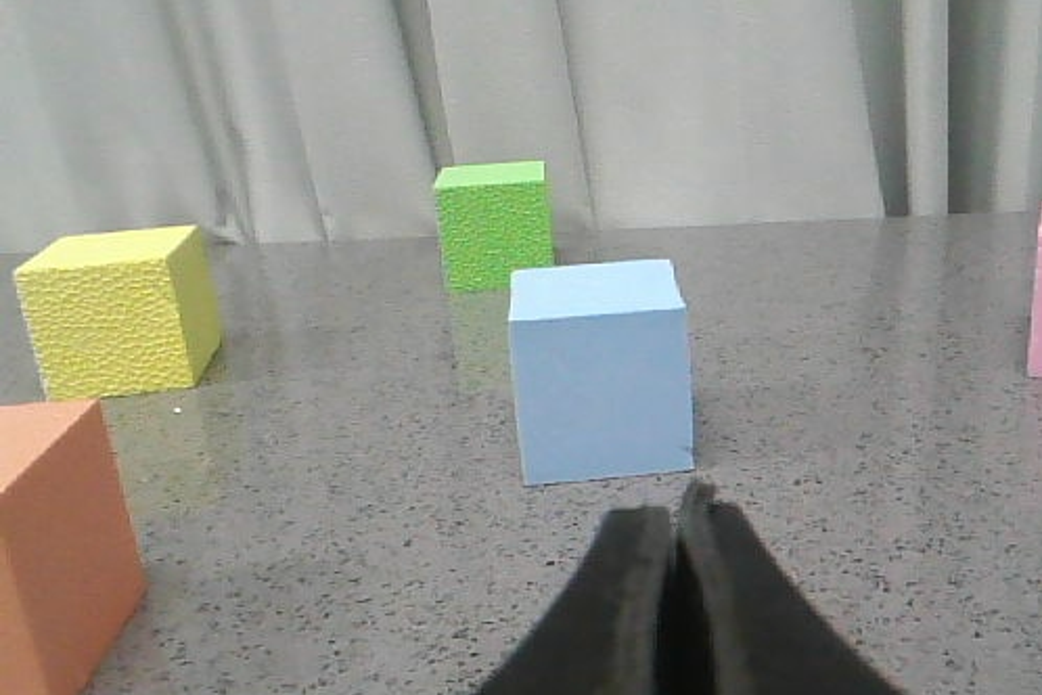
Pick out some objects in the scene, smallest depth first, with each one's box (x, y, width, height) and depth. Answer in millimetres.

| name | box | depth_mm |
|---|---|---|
| light blue block | [508, 260, 185, 226] | 339 |
| yellow block | [15, 226, 207, 174] | 443 |
| green block | [433, 161, 121, 130] | 561 |

